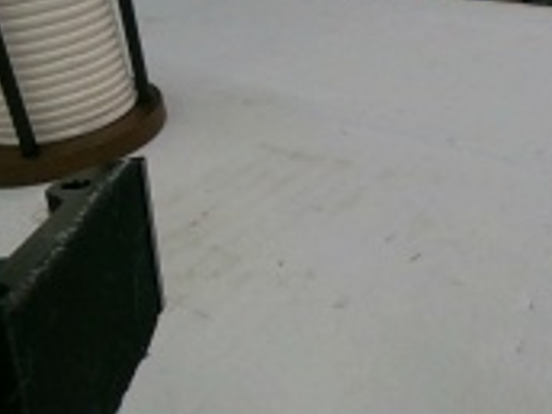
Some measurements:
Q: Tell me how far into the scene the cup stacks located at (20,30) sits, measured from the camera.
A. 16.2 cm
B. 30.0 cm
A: B
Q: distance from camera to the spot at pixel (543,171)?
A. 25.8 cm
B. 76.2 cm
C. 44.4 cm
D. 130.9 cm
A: A
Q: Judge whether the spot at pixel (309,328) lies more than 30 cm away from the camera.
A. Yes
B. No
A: B
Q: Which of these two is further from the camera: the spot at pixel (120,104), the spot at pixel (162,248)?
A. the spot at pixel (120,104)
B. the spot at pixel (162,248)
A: A
